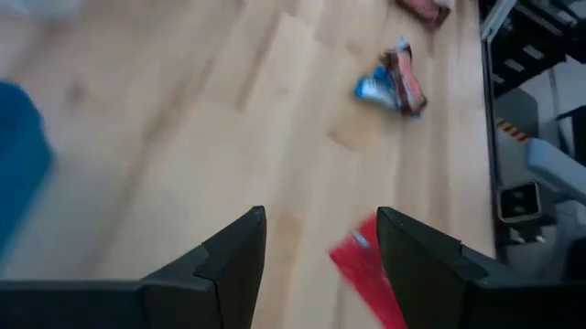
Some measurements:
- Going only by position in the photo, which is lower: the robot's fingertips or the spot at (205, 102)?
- The robot's fingertips
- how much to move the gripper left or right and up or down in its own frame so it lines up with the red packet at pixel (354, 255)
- 4.3 cm to the right and 11.0 cm down
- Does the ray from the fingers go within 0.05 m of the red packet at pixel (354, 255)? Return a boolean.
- False
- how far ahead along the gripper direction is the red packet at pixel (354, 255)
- 12.7 cm
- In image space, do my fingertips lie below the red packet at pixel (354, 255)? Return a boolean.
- False
